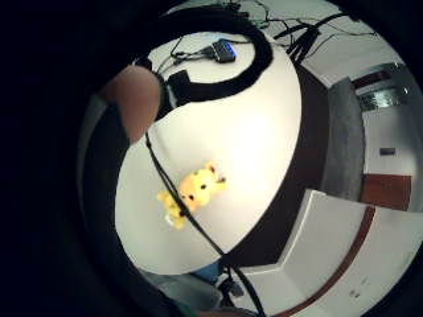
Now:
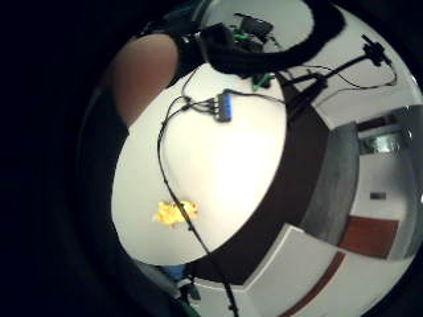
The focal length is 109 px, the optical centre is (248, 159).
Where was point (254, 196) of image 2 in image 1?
[287, 136]
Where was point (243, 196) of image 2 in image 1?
[276, 136]
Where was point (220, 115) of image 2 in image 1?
[221, 56]
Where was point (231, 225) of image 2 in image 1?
[270, 181]
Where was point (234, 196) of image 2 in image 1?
[265, 138]
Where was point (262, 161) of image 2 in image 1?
[283, 96]
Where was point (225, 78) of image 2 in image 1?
[215, 33]
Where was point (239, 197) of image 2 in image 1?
[271, 139]
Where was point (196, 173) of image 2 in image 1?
[207, 118]
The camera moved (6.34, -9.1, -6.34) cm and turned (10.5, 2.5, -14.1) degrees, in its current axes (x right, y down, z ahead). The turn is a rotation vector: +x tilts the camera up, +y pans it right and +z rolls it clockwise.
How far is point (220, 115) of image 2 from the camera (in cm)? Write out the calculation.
Same point in image 1: (221, 56)
Lens distortion: too large to triangulate
Estimated depth: about 26.0 cm
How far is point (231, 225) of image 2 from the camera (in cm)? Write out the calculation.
Same point in image 1: (270, 181)
Lens distortion: too large to triangulate
Estimated depth: about 26.0 cm
